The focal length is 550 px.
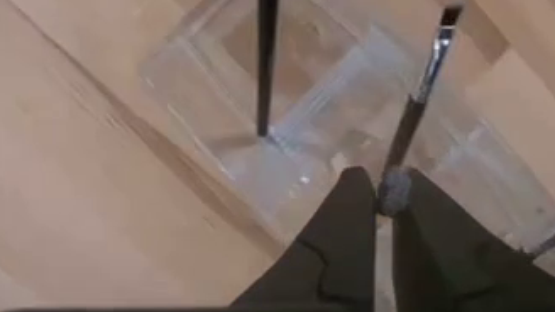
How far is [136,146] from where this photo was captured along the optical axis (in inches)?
9.55

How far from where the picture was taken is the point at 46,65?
0.231 metres

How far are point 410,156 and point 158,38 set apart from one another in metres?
0.122

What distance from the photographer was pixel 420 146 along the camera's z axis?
248 millimetres

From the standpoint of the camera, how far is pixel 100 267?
0.259 meters

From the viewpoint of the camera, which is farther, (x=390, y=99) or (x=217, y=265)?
(x=217, y=265)

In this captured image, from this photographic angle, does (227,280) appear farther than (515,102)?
Yes

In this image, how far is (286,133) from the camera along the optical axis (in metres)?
0.244

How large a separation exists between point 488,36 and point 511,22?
0.040ft

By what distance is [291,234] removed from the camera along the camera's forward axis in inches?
10.18

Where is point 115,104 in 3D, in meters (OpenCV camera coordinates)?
(-0.067, -0.022, 0.237)

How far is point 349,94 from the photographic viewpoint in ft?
0.785

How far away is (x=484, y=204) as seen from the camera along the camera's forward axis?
25.9 centimetres

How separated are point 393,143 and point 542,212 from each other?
0.282 feet

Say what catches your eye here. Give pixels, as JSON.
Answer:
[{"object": "clear plastic holder", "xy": [347, 122]}, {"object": "thin dark brush", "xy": [418, 97]}]

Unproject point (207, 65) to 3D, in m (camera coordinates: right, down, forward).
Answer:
(-0.029, -0.038, 0.233)

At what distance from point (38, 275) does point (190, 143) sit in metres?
0.090

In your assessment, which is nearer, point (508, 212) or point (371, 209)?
point (371, 209)
